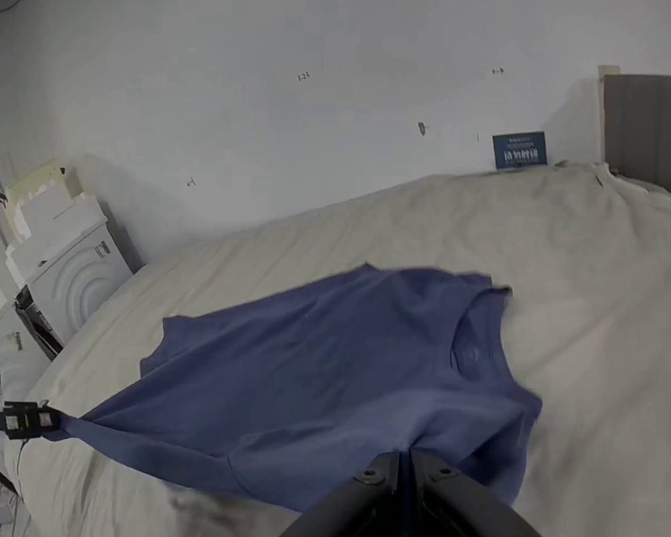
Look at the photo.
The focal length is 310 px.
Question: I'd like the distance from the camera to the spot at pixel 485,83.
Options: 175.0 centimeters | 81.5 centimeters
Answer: 81.5 centimeters

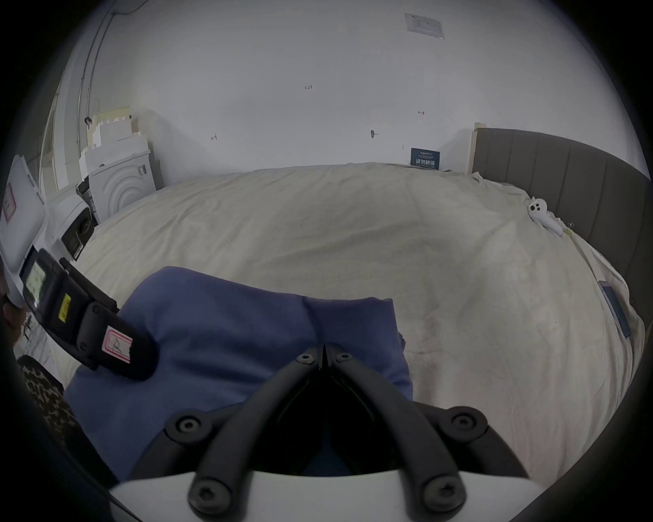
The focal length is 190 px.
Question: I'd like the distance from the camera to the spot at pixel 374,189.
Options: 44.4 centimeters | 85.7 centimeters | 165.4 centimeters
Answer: 44.4 centimeters

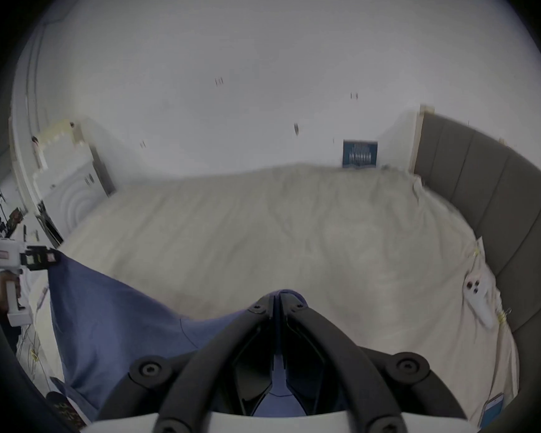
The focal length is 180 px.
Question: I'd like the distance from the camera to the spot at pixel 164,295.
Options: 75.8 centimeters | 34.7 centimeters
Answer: 34.7 centimeters

